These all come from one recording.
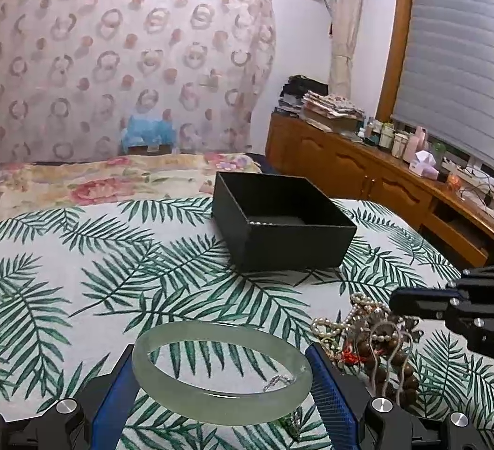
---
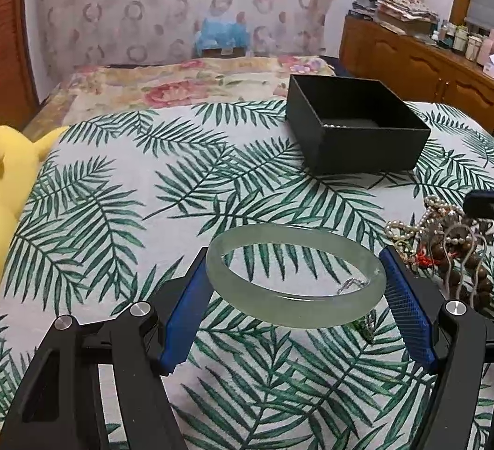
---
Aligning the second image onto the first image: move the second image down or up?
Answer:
Down.
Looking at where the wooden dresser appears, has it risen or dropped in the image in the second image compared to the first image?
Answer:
Risen.
